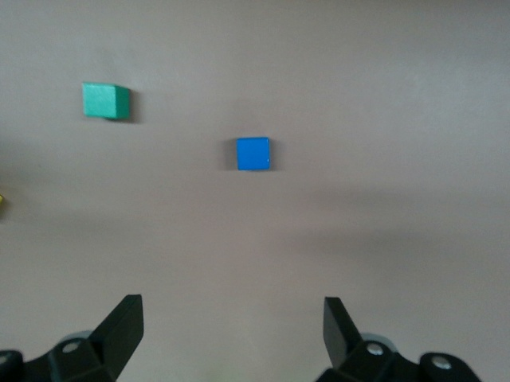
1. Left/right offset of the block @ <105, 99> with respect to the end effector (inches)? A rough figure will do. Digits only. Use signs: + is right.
-8
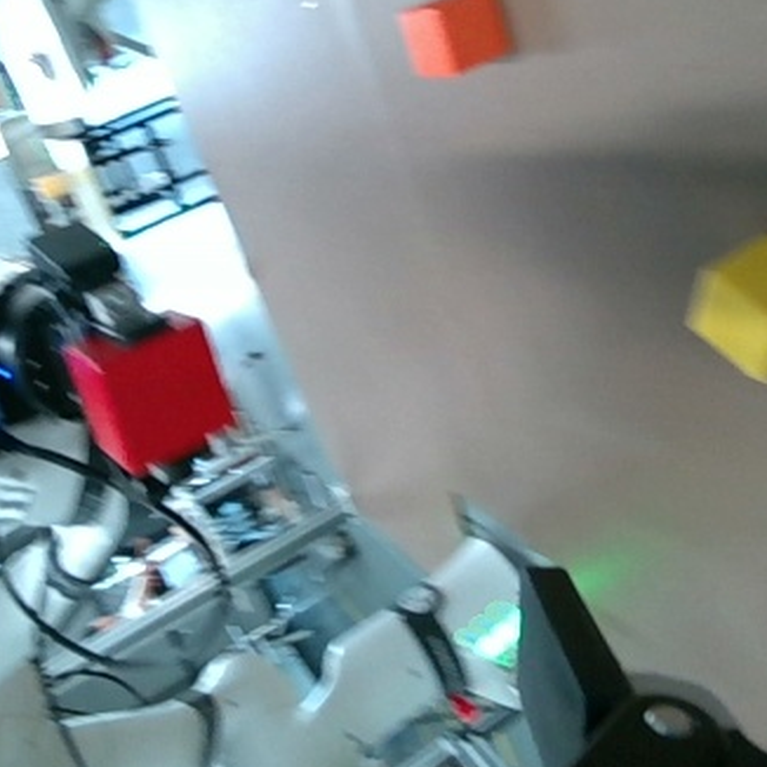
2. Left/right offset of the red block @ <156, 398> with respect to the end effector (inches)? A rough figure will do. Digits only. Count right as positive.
-2
